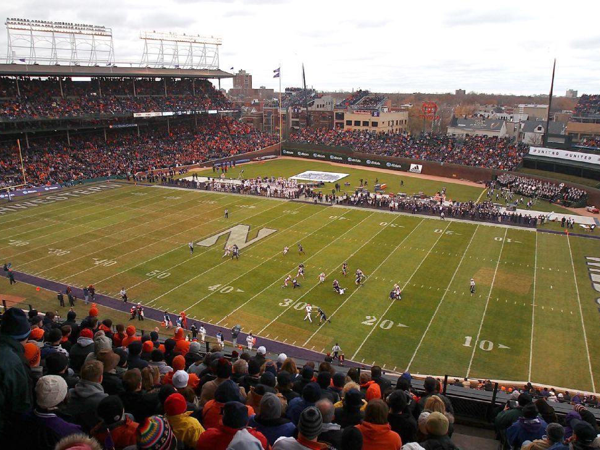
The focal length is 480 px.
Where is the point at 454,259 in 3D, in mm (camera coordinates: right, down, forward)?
(11256, 2525, 34486)

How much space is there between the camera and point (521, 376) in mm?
20626

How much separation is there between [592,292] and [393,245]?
45.9 ft

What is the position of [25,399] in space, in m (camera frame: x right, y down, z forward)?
(-2.80, 1.79, 4.99)

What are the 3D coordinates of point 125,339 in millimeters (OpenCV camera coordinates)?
(-4226, 2763, 11717)

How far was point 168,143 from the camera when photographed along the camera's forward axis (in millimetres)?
76562

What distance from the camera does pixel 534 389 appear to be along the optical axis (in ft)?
58.4

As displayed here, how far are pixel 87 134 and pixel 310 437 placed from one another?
74133 millimetres

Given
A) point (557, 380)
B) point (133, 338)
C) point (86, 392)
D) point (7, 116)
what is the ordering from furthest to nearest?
point (7, 116) > point (557, 380) > point (133, 338) > point (86, 392)

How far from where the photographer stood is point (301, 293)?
1142 inches

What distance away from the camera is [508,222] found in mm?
43972

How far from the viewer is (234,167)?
7411 cm

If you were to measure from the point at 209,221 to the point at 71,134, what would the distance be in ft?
120

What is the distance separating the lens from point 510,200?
52.2 m

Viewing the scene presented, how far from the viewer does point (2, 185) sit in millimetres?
54211

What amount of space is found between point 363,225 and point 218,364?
1412 inches

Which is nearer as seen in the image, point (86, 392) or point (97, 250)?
point (86, 392)

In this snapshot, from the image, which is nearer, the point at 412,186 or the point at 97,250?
the point at 97,250

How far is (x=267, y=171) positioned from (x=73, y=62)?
31.6m

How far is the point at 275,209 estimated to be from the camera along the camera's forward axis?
159ft

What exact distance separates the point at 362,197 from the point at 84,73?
44.9 m

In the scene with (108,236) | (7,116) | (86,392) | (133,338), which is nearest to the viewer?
(86,392)

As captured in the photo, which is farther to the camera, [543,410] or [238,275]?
[238,275]
